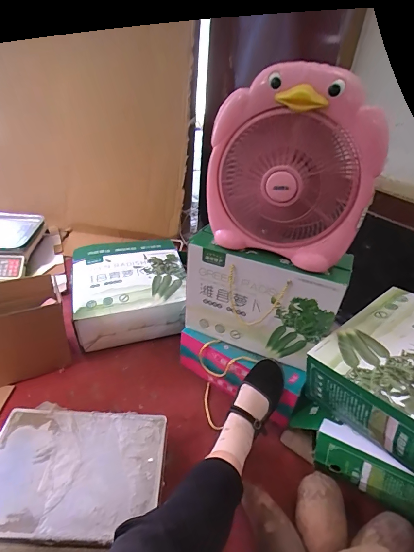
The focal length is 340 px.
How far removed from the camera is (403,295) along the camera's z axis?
849 millimetres

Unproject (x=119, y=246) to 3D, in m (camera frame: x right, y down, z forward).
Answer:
(-0.314, -0.107, 1.203)

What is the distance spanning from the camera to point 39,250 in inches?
55.63

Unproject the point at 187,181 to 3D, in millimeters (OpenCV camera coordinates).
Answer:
(-77, -378, 1351)

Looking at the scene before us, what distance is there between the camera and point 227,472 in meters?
0.612

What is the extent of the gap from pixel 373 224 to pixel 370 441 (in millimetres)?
546

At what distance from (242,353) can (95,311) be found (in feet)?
1.397

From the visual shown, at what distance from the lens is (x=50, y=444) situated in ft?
2.232

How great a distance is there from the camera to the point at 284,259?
741 mm

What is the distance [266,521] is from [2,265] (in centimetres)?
119.8

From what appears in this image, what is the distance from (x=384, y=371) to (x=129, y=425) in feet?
1.747

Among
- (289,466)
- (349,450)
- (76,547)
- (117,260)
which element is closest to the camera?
(76,547)

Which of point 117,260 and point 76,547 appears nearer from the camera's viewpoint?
point 76,547

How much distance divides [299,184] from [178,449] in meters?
0.656

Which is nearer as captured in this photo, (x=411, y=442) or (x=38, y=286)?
(x=411, y=442)

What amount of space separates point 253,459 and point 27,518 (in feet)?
1.557

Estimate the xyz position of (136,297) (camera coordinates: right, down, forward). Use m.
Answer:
(-0.208, 0.063, 0.994)

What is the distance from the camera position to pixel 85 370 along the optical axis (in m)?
0.932

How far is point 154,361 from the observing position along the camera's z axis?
100.9 cm

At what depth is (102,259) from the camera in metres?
1.152

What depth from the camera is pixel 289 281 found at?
2.376 feet

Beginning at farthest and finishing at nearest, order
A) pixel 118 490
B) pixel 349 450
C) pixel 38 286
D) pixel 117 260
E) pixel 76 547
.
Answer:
pixel 117 260, pixel 38 286, pixel 349 450, pixel 118 490, pixel 76 547
